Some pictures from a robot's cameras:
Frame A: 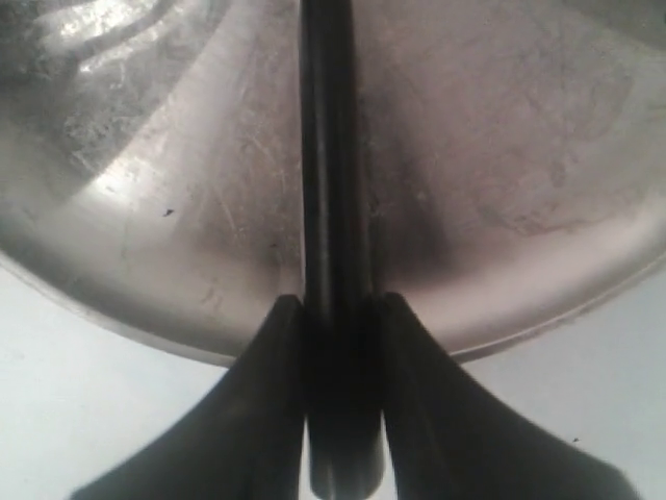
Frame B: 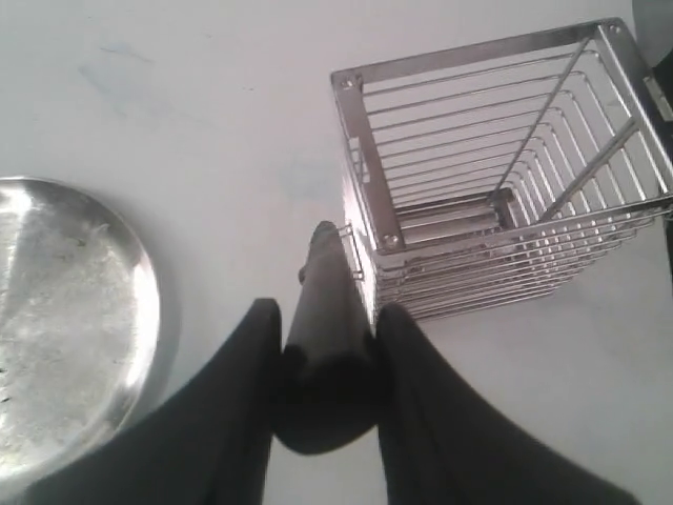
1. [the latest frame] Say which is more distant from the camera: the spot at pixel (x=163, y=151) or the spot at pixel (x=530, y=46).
the spot at pixel (x=163, y=151)
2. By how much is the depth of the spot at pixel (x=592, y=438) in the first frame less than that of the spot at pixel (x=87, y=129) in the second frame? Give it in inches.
13.1 in
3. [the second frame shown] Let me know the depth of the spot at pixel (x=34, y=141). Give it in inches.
~19.1 in
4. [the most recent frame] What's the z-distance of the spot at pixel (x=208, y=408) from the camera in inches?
~3.0 in
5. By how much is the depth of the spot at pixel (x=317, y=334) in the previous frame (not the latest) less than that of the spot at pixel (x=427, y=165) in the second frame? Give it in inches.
14.4 in
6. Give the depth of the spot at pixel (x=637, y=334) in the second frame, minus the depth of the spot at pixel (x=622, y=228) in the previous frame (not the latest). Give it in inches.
10.8 in
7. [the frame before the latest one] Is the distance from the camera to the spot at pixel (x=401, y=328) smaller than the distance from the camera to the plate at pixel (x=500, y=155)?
yep
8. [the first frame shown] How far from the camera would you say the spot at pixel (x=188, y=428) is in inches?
~2.8 in
